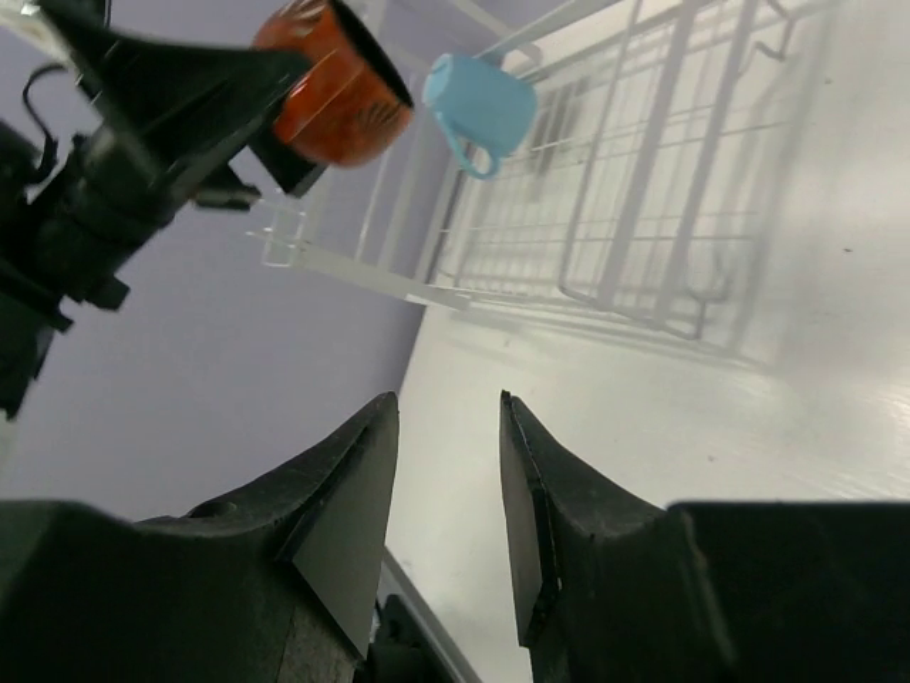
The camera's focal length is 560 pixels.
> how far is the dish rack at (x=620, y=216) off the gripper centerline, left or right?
14.3 cm right
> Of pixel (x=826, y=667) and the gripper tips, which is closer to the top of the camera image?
The gripper tips
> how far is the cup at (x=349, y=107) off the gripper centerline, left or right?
5.1 cm left
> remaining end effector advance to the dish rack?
Approx. 33.1 cm
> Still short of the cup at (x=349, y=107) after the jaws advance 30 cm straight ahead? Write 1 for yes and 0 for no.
0
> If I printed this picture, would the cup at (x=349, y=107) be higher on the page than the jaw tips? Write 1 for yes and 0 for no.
1
